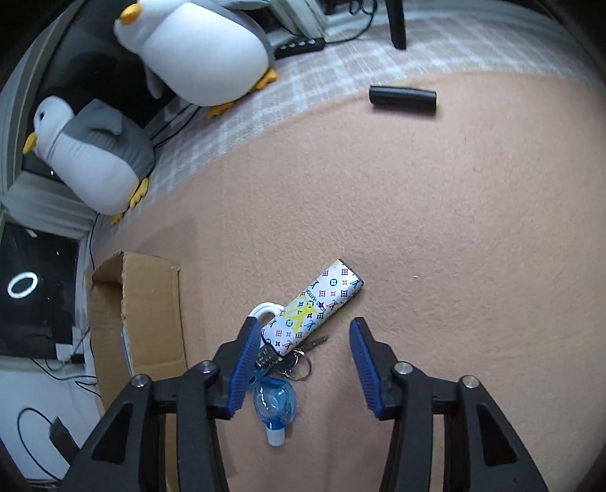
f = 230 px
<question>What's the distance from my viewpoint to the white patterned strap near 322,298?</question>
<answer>13.1 centimetres</answer>
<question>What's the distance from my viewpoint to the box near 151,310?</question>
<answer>17.2 centimetres</answer>
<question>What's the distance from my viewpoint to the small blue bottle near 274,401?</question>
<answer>14.2 centimetres</answer>
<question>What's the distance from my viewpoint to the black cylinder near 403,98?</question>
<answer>12.9 centimetres</answer>
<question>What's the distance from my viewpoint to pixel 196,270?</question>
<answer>20.4 centimetres</answer>
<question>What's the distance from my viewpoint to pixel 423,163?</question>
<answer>12.9 centimetres</answer>
